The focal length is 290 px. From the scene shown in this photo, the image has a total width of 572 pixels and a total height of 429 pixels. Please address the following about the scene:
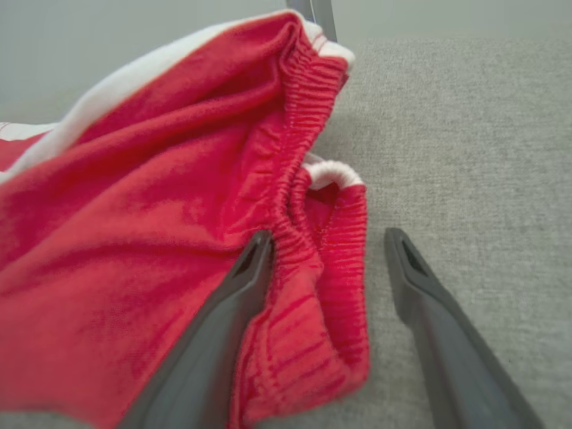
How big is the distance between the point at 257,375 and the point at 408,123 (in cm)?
11.6

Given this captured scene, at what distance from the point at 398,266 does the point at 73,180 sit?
12.1 centimetres

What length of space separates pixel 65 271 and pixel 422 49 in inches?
8.30

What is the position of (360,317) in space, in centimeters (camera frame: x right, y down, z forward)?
(2.1, 2.9, 8.1)

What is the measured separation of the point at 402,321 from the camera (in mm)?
80

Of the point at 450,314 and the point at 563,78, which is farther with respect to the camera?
the point at 563,78

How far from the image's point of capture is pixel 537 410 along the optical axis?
0.06 m

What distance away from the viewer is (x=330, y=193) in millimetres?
109

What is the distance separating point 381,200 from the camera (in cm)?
10.6

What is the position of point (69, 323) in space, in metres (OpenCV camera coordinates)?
(-0.068, 0.034, 0.099)

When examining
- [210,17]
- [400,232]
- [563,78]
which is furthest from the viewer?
[210,17]

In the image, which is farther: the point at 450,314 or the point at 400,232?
the point at 400,232

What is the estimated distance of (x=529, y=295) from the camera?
0.07 m

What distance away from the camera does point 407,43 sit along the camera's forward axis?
182 mm

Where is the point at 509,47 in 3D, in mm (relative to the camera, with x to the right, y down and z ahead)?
(124, -93, 148)

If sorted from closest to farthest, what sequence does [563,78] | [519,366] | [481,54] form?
1. [519,366]
2. [563,78]
3. [481,54]

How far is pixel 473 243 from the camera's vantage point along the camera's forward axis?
8.5 cm

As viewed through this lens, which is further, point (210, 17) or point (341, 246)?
point (210, 17)

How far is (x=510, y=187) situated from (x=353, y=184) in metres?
0.05

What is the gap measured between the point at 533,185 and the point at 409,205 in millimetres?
42

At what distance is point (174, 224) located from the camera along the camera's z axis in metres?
0.11

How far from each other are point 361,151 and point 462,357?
0.09 m

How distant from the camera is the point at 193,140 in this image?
115 millimetres
